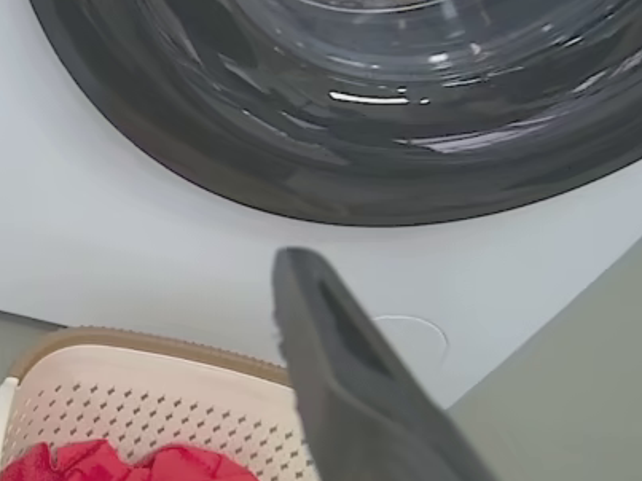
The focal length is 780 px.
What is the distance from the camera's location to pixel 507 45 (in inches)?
20.69

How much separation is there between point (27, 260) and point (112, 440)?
151 mm

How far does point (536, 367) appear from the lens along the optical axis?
952 mm

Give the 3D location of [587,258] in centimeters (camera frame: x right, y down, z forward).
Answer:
(19.8, 1.1, 66.5)

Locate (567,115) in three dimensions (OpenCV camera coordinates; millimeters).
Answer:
(153, -82, 540)

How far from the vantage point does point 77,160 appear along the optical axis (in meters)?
0.518

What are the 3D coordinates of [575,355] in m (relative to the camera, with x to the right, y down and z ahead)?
(0.283, 0.129, 1.004)

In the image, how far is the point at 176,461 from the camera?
0.560 meters

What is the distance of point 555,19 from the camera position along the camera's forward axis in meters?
0.519

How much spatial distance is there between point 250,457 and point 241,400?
0.173ft

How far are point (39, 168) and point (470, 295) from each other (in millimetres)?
363

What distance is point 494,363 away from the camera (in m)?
0.756

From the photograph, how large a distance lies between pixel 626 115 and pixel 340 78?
0.180 metres

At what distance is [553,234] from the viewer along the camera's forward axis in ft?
2.099

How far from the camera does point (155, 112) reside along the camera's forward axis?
1.560 feet

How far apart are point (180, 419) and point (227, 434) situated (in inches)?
1.45

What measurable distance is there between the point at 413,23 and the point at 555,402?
54.7 centimetres

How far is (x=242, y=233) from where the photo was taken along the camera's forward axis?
593 mm
